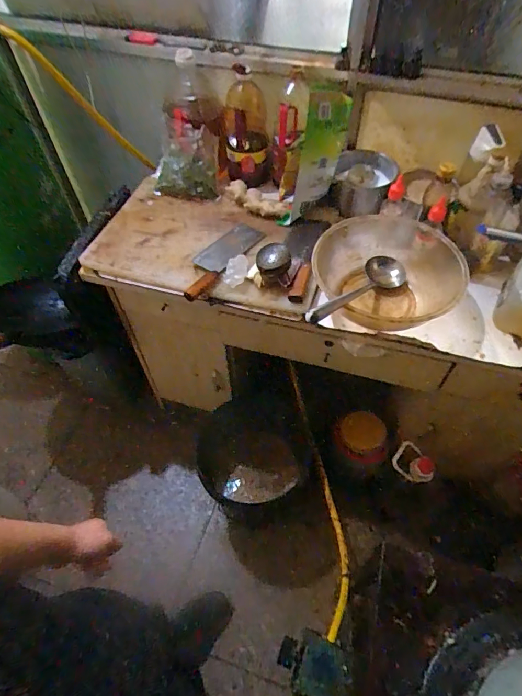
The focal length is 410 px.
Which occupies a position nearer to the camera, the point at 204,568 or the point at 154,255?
the point at 154,255

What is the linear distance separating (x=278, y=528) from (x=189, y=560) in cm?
30.3

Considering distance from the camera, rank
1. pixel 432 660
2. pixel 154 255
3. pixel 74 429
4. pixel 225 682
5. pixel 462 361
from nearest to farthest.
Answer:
pixel 432 660 → pixel 462 361 → pixel 154 255 → pixel 225 682 → pixel 74 429

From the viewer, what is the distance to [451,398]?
932 millimetres

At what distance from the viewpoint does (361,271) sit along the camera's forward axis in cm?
92.7

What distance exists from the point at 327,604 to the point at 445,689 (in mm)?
690

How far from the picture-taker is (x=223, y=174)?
3.574ft

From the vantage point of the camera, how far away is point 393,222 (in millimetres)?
877

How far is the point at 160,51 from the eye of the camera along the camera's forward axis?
100.4 cm

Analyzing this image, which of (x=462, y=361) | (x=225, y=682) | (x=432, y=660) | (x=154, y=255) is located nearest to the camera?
(x=432, y=660)

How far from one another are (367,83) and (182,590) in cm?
148.5

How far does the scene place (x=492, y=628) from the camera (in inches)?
23.55

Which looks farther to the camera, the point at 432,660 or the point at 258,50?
the point at 258,50

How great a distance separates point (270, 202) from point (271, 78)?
0.290m

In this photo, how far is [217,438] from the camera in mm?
1436

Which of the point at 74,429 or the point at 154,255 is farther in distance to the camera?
the point at 74,429

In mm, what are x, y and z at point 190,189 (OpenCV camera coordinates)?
(-185, -413, 1055)

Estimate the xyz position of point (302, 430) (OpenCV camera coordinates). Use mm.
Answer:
(137, 276, 1354)

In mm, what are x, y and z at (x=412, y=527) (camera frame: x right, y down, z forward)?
(473, 559, 1270)

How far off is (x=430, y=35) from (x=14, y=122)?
1044mm

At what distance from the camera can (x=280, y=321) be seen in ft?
2.864

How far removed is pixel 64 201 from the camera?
50.36 inches

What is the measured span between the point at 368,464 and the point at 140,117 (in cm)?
123.2
